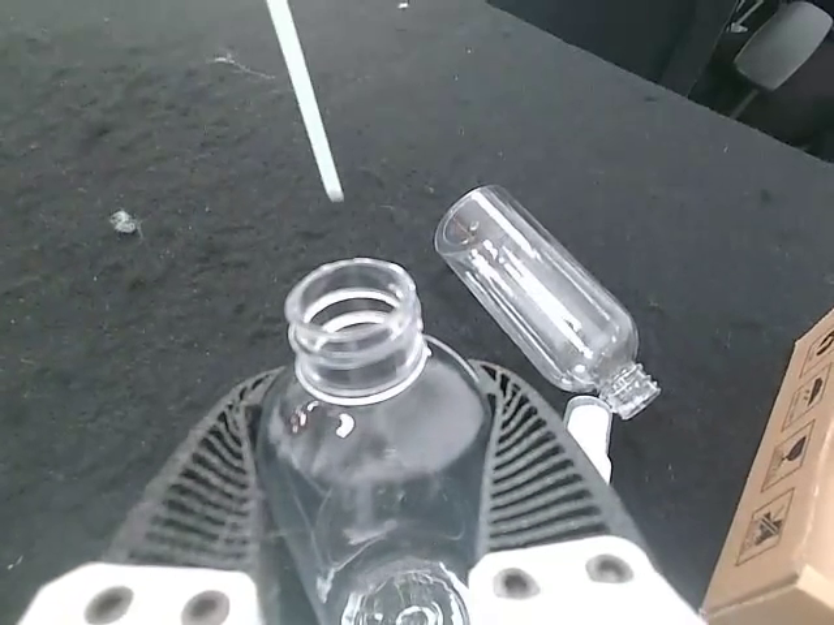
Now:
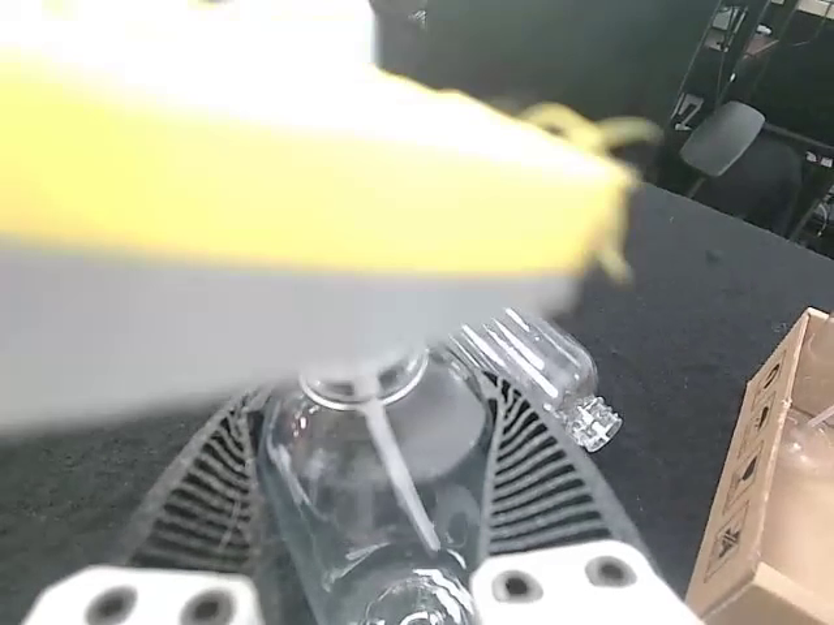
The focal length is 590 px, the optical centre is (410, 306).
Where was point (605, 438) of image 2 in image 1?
[641, 405]
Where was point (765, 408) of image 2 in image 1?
[818, 380]
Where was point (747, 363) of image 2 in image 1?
[797, 320]
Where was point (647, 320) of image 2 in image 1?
[691, 270]
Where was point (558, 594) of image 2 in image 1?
moved
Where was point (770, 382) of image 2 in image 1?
[825, 349]
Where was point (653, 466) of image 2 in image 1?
[689, 433]
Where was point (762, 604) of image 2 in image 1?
[802, 605]
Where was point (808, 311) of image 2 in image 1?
out of view
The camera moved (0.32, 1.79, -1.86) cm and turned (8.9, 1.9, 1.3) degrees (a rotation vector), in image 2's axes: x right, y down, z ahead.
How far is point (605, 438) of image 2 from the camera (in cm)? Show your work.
Match in image 1: (641, 405)
Lens distortion: small
With the camera's turn undone = (641, 405) rotated by (-8.9, -1.9, -1.3) degrees = (630, 495)
Disparity in y = 495 - 438 = 57 px
Pixels from centre = 495 - 306 = 189 px
Depth = (focal length * move down - pixels from centre * move ahead) / disparity = (590 * 1.79 - 189 * (-1.86)) / 57 = (1056.1 - (-351.54)) / 57 = 1407.64 / 57 = 24.7 cm
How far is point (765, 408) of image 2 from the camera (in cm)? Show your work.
Match in image 1: (818, 380)
Lens distortion: small
With the camera's turn undone = (818, 380) rotated by (-8.9, -1.9, -1.3) degrees = (804, 464)
Disparity in y = 464 - 408 = 56 px
Pixels from centre = 464 - 306 = 158 px
Depth = (focal length * move down - pixels from centre * move ahead) / disparity = (590 * 1.79 - 158 * (-1.86)) / 56 = (1056.1 - (-293.88)) / 56 = 1349.98 / 56 = 24.1 cm
